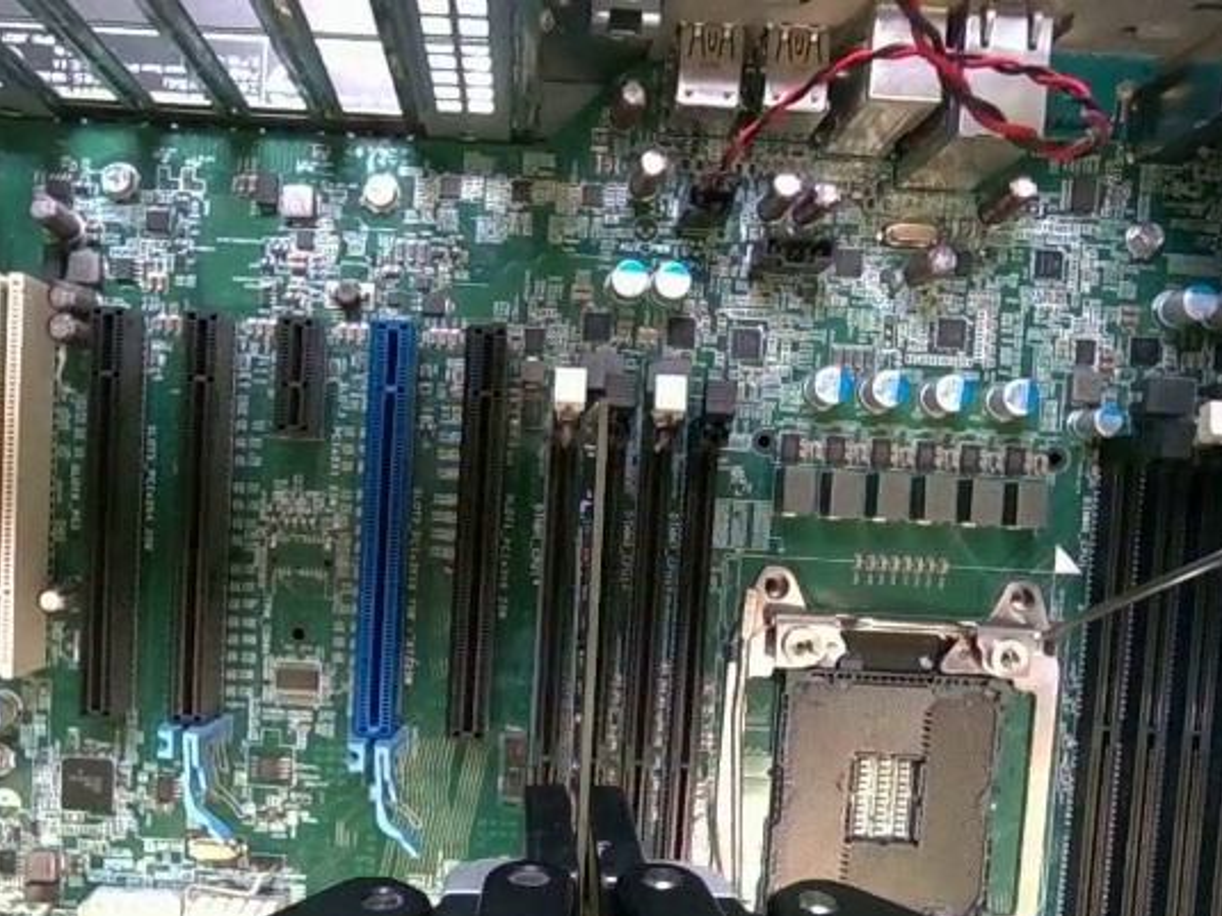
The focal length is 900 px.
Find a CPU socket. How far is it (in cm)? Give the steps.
Position in the image: (896, 777)
Edges: (774, 752), (1050, 767)
Size in pixels = √((1050 - 774)² + (767 - 752)²) = 276 px
Physical size ≈ 6.4 cm
Depth = focal length · physical size / size in pixels = 900 · 6.4 / 276 = 20.9 cm
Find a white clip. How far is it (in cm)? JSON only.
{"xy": [572, 382], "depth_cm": 18.4}
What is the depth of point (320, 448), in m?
0.20
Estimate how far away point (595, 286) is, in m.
0.20
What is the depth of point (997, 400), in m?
0.20
